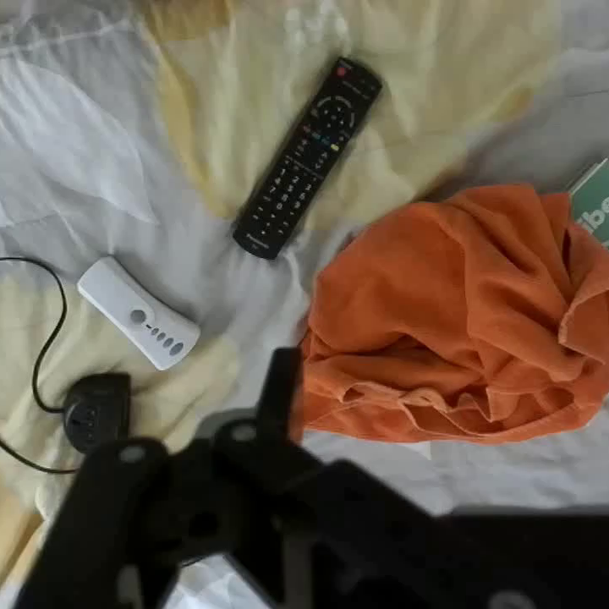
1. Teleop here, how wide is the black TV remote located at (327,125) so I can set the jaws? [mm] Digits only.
51
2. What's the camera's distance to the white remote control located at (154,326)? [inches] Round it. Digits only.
25
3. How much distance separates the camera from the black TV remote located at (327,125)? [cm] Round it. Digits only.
60
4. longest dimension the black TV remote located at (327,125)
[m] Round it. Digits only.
0.21
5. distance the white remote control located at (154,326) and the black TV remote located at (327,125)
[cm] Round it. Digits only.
27
